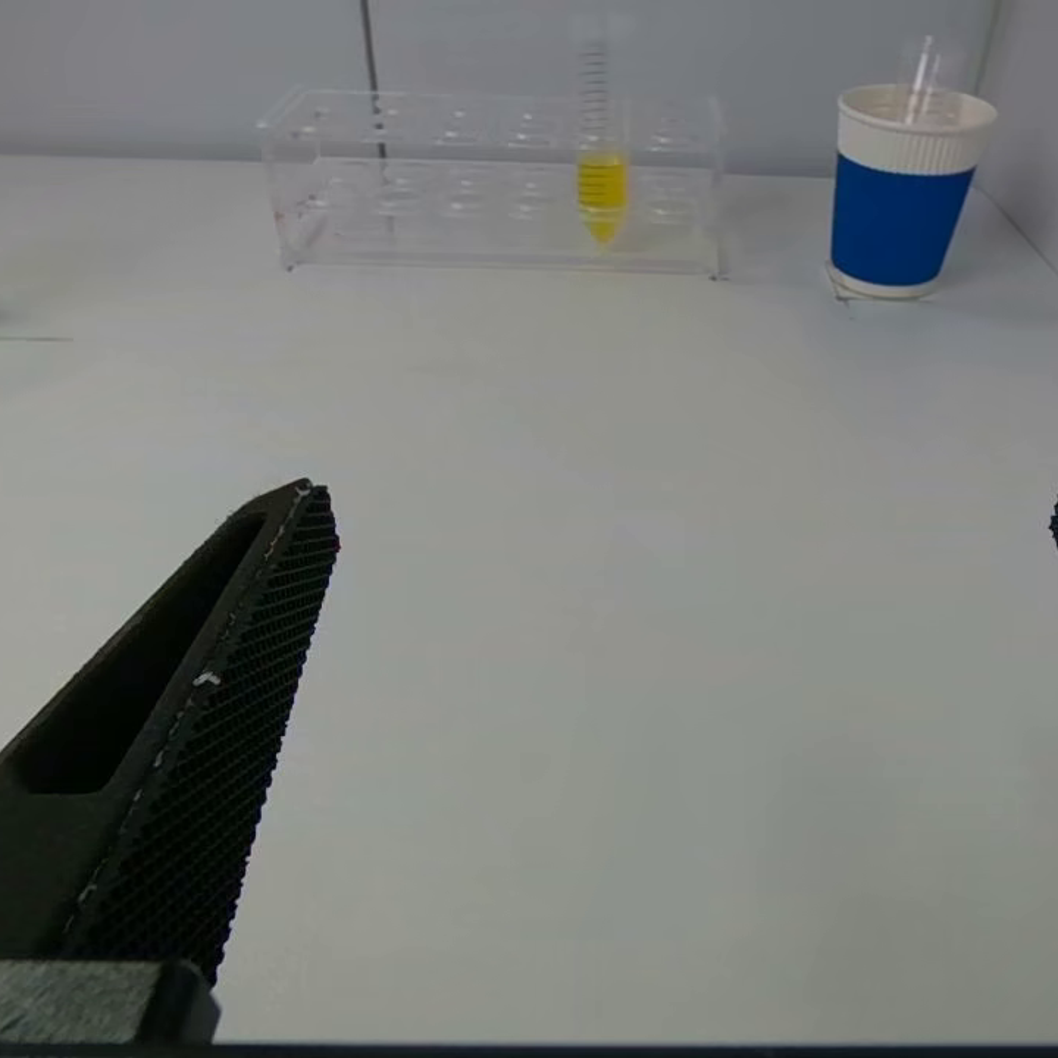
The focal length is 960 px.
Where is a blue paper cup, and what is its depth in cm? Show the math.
Pixel: (904, 163)
Edge pixels: (906, 298), (917, 122)
Size in pixels = √((917 - 906)² + (298 - 122)²) = 176 px
Real size ≈ 8.9 cm
Depth = focal length · real size / size in pixels = 960 · 8.9 / 176 = 48.5 cm
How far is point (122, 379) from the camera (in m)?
0.416
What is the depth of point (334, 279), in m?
0.504
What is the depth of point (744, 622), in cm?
30.7
